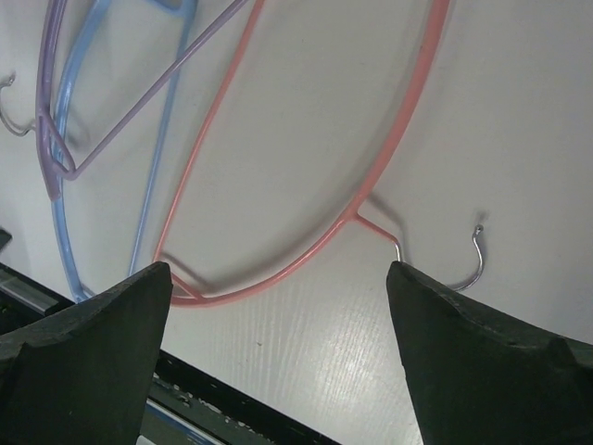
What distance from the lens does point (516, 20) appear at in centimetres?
18.6

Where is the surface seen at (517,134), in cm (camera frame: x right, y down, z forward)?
(11.1, -4.4, 20.3)

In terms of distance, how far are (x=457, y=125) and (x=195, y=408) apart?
37.6cm

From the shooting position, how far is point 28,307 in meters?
0.48

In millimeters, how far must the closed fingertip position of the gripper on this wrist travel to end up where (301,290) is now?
154

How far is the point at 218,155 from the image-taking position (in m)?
0.28

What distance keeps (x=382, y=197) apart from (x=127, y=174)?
21.5 centimetres

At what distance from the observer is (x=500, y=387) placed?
7.4 cm

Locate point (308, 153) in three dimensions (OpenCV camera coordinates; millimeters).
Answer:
(7, -44, 255)

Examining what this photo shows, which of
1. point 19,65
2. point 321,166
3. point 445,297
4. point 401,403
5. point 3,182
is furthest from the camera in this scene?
point 3,182

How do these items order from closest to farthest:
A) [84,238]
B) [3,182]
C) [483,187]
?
[483,187]
[84,238]
[3,182]

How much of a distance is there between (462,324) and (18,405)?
0.280 ft

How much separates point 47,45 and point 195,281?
228 millimetres

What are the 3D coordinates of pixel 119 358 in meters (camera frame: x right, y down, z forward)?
(-0.045, 0.034, 0.099)

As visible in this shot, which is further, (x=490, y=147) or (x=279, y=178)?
(x=279, y=178)

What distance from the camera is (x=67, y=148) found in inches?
13.80

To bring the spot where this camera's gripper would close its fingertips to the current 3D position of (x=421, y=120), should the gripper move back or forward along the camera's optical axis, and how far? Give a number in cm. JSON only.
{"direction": "forward", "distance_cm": 7.0}

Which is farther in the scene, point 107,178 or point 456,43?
point 107,178

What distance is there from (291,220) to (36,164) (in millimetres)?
277

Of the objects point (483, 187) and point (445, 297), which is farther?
point (483, 187)

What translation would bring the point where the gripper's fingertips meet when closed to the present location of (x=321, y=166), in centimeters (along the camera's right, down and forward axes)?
(2.2, -5.3, 10.5)

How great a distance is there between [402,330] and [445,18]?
155 mm

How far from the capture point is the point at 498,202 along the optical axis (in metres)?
0.22

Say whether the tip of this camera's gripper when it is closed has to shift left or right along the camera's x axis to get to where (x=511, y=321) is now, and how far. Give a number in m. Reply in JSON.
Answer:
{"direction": "right", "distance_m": 0.056}

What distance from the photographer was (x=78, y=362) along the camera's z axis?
3.10 inches

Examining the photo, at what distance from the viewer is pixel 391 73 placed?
21.7 cm

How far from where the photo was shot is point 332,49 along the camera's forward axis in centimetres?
22.5
